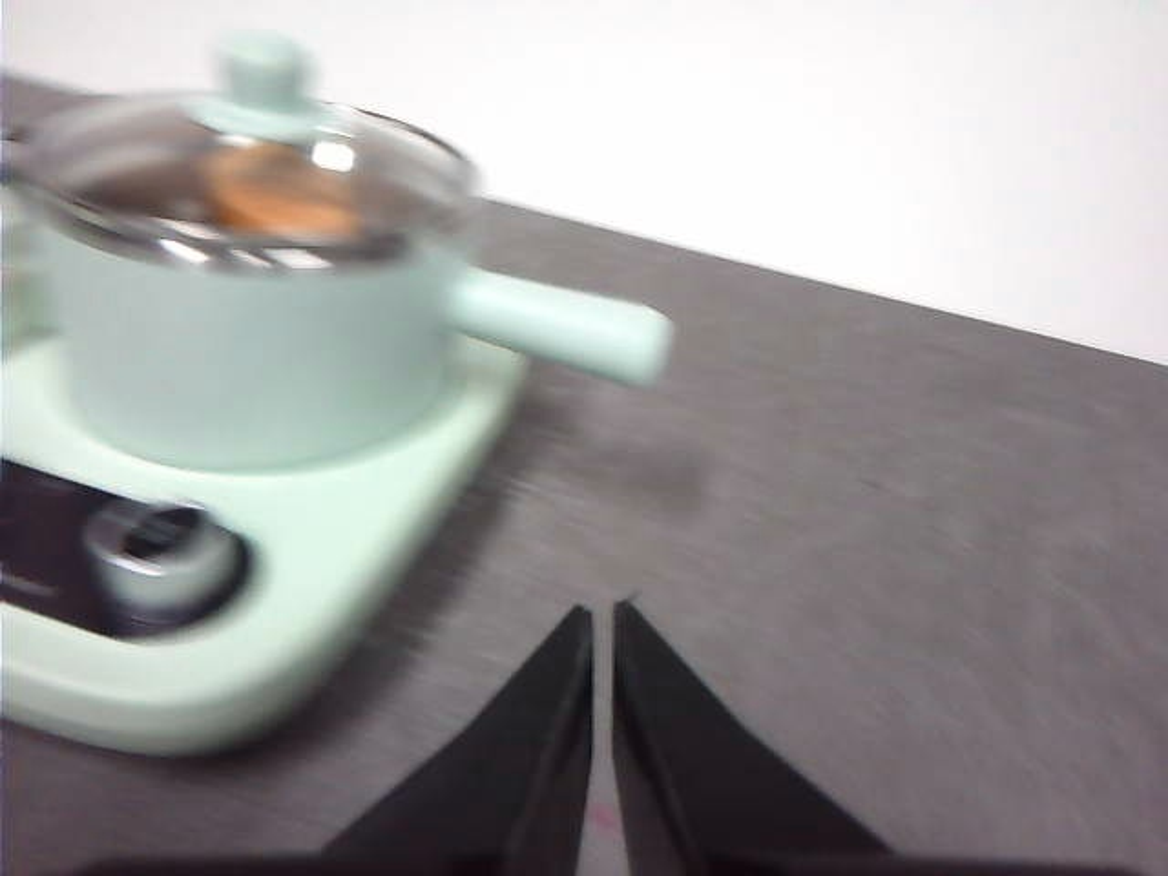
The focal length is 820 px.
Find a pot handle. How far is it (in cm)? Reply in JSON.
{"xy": [614, 338], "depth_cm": 30.6}
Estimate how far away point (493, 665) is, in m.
0.31
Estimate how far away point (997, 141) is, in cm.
62.3
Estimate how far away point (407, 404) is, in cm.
32.2
